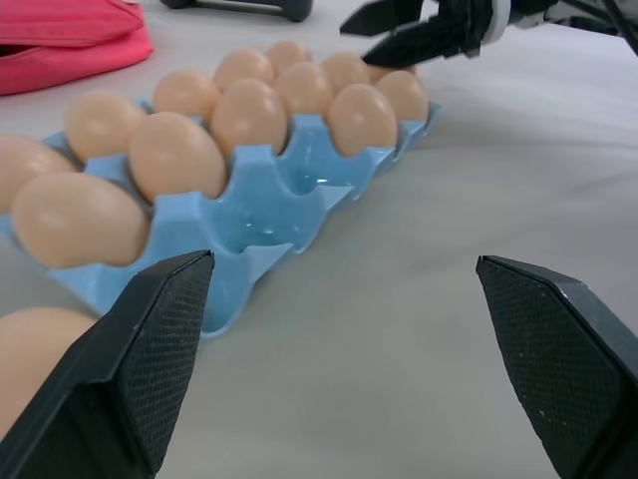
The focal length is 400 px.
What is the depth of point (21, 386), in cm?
10.5
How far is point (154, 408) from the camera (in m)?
0.07
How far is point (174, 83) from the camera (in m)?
0.22
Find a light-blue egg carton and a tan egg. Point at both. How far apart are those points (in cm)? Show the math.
Light-blue egg carton: pixel (275, 204), depth ≈ 19.1 cm
Tan egg: pixel (362, 120), depth ≈ 23.0 cm
Difference across the image ≈ 7.0 cm
Depth difference = 23.0 - 19.1 = 3.9 cm
Total distance = √(difference across the image² + depth difference²) = √(7.0² + 3.9²) = 8.0 cm
